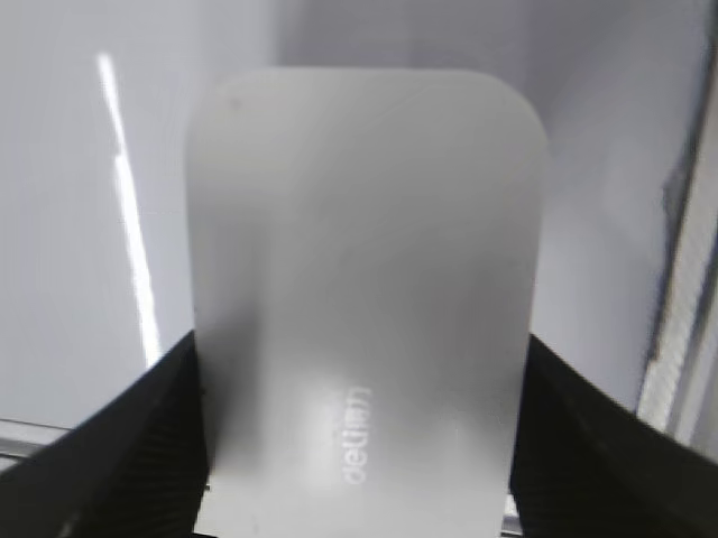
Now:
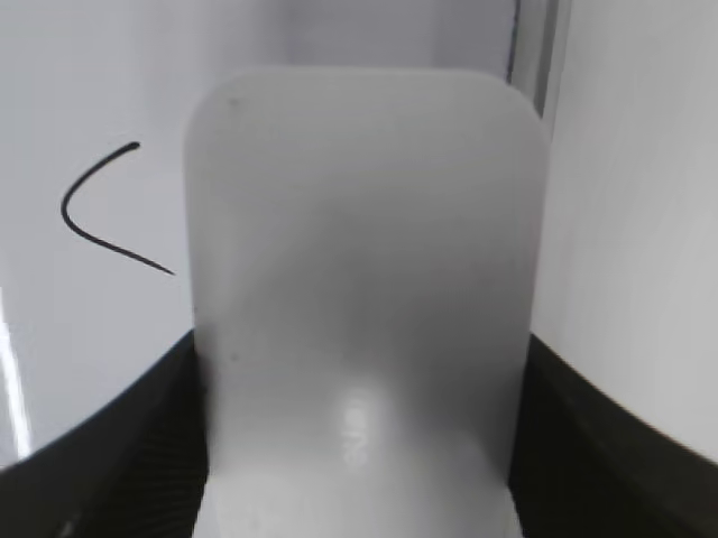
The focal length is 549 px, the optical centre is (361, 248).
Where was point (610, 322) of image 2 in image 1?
out of view
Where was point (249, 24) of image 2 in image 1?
out of view
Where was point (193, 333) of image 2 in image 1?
on the gripper
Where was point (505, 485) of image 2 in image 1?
moved
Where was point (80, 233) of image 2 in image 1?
out of view
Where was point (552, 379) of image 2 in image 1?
on the gripper
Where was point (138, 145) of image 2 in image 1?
out of view
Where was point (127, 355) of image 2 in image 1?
[256, 28]
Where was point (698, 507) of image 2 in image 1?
on the gripper
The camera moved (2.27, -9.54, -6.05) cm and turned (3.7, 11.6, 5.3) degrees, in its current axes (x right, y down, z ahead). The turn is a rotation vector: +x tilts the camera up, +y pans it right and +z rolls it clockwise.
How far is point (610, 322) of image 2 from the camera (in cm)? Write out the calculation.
Same point in image 1: out of view, so can't triangulate
Depth by eye ≈ 23.3 cm
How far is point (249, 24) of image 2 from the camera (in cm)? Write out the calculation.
Same point in image 1: out of view, so can't triangulate
Depth by eye ≈ 18.6 cm
